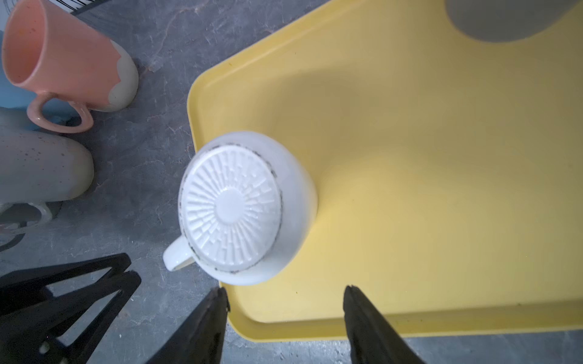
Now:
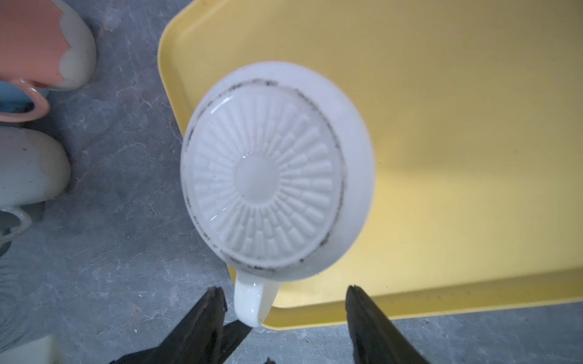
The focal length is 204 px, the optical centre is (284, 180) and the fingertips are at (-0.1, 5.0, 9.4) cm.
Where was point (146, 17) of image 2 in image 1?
[183, 65]
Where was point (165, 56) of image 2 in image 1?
[193, 98]
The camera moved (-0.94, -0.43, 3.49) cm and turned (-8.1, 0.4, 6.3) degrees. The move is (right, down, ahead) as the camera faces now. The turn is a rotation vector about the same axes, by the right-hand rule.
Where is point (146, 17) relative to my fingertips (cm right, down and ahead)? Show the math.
In image 1: (183, 65)
Lens distortion: small
Without the rotation = (183, 65) rotated by (8.1, -0.4, -6.3) degrees = (157, 37)
Shift in y = 37 - 17 = 20 px
Pixels from centre = 37 - 180 = -143 px
Depth = (focal length · move down - pixels from centre · move ahead) / shift = (204 · (-0.43) - (-143) · 3.49) / 20 = (-87.72 - (-499.07)) / 20 = 411.35 / 20 = 20.6 cm
Right of the camera ≈ -14.0 cm
Down from the camera ≈ -15.6 cm
Offset = (right, down, depth) - fingertips = (-14.0, -15.6, 20.6) - (-0.1, 5.0, 9.4) = (-13.9, -20.6, 11.2) cm
Between the fingers? no
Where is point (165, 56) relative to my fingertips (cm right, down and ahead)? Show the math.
In image 1: (193, 98)
Lens distortion: small, but non-square pixels can throw off triangulation
Estimated depth ≈ 18.4 cm
Right of the camera ≈ -10.8 cm
Down from the camera ≈ -10.6 cm
Offset = (right, down, depth) - fingertips = (-10.8, -10.6, 18.4) - (-0.1, 5.0, 9.4) = (-10.7, -15.6, 9.0) cm
Between the fingers? no
